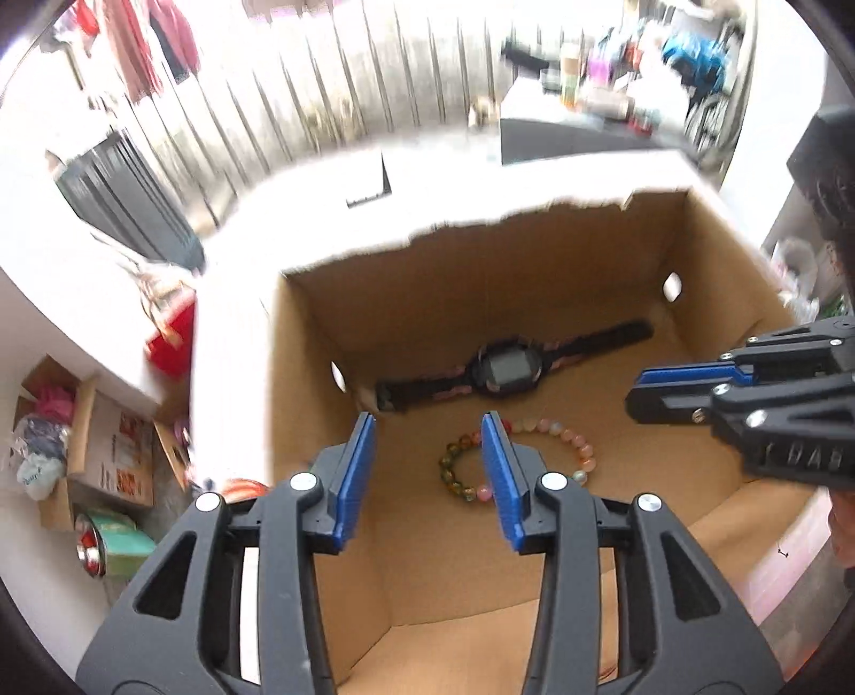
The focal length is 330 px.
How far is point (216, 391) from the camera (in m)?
0.28
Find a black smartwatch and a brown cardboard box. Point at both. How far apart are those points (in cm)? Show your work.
Black smartwatch: pixel (512, 365), depth: about 24.1 cm
Brown cardboard box: pixel (428, 604), depth: about 17.1 cm
Offset in the image plane: about 17.3 cm
Depth offset = 24.1 - 17.1 = 7.0 cm
Distance = sqrt(offset in the image plane^2 + depth offset^2) = sqrt(17.3^2 + 7.0^2) = 18.7 cm
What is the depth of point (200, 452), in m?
0.25
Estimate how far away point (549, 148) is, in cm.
72.5
